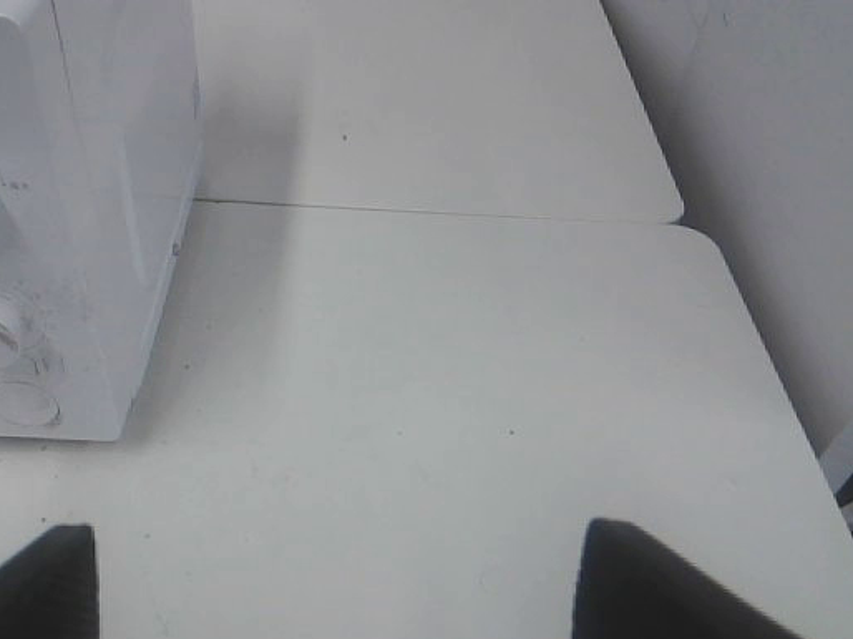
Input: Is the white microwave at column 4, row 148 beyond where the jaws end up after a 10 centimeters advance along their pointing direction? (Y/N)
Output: Y
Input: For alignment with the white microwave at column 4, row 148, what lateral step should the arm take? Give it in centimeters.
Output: 12.3 left
